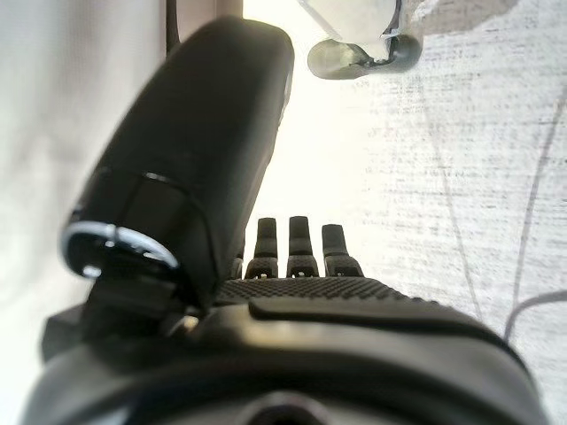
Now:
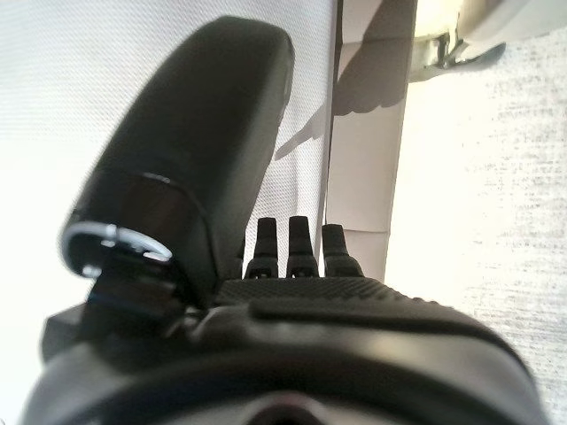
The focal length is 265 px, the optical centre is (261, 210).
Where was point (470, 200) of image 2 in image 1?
[323, 183]
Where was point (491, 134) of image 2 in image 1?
[335, 128]
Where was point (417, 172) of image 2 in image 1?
[288, 158]
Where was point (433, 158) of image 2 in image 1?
[299, 147]
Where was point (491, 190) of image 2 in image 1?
[337, 175]
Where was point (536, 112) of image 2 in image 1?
[366, 111]
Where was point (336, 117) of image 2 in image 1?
hidden
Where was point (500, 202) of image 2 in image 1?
[343, 185]
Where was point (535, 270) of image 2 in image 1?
[370, 243]
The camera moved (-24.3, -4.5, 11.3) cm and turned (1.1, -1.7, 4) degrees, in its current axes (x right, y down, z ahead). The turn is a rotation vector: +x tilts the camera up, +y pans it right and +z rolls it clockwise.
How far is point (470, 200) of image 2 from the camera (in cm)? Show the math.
Match in image 1: (323, 183)
Lens distortion: small
Without the rotation = (323, 183) rotated by (-1.1, 1.7, -4) degrees = (329, 183)
Disparity in x = 329 - 470 = -141 px
Pixels from centre = 329 - 261 = 68 px
Depth = (focal length × move right - pixels from centre × move ahead) / disparity = (265 × (-24.3) - 68 × 11.3) / (-141) = (-6439.5 - 768.4) / (-141) = -7207.9 / (-141) = 51.1 cm
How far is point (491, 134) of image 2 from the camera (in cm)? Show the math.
Match in image 1: (335, 128)
Lens distortion: small
Without the rotation = (335, 128) rotated by (-1.1, 1.7, -4) degrees = (337, 128)
Disparity in x = 337 - 491 = -154 px
Pixels from centre = 337 - 261 = 76 px
Depth = (focal length × move right - pixels from centre × move ahead) / disparity = (265 × (-24.3) - 76 × 11.3) / (-154) = (-6439.5 - 858.8) / (-154) = -7298.3 / (-154) = 47.4 cm
